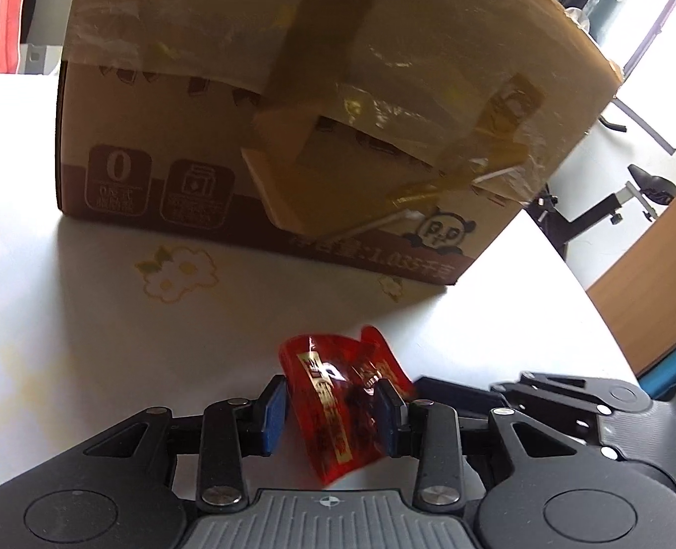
Operator: Locate the red snack packet and estimate the distance from the camera (centimetres).
Robot: (338, 401), 14.6 cm
Operator: Need depth of the spot at (550, 201) from the camera. (Unit: centimetres) Tell me briefly.
Robot: 118.9 cm or so.
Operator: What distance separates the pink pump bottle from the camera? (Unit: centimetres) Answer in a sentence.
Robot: I don't see a pink pump bottle.
